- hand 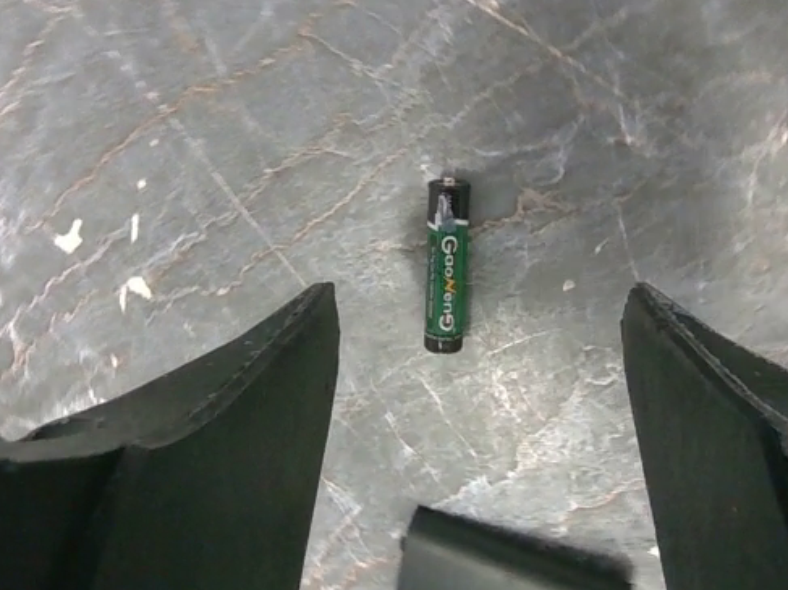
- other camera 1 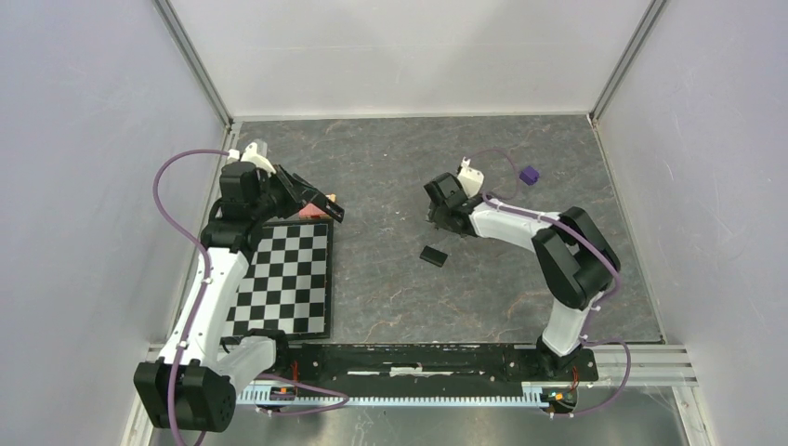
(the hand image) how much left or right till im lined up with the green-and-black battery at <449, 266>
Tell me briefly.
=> Approximately 0.3 in to the left.
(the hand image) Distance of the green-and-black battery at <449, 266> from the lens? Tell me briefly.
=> About 6.7 in.
